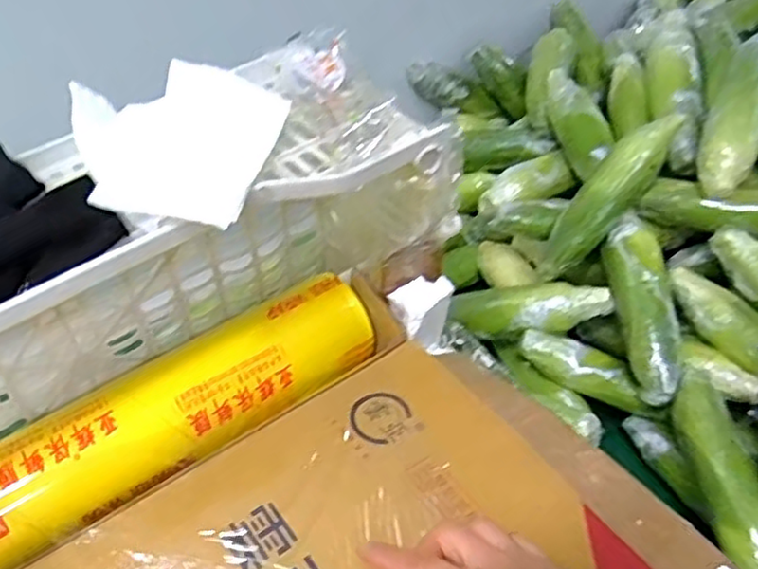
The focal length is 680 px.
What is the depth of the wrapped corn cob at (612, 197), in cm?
75.2
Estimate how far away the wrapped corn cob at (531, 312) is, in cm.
77.6
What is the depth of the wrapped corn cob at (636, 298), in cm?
73.2
